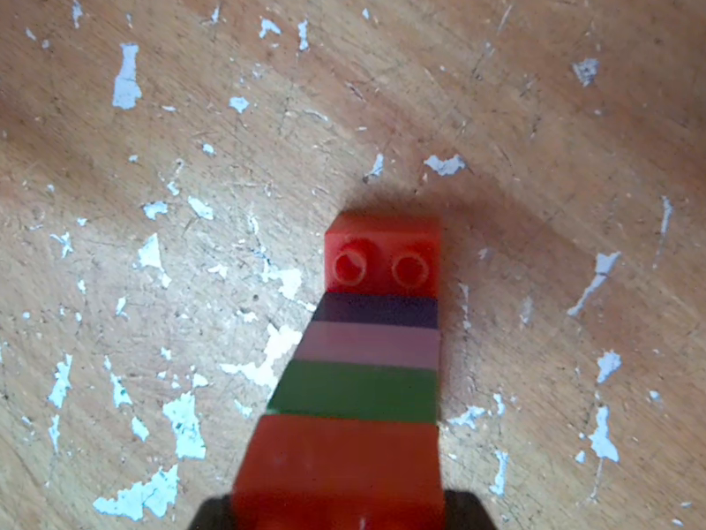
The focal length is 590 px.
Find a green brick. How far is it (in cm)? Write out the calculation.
Pixel: (337, 391)
Edge pixels: (277, 385), (436, 398)
Size in the image = √((436 − 277)² + (398 − 385)²) = 160 px
Actual size ≈ 3.0 cm
Distance from the camera = focal length × actual size ÷ size in the image = 590 × 3.0 ÷ 160 = 11.1 cm
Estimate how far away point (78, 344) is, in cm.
20.7
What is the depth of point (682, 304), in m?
0.17
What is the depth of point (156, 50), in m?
0.18
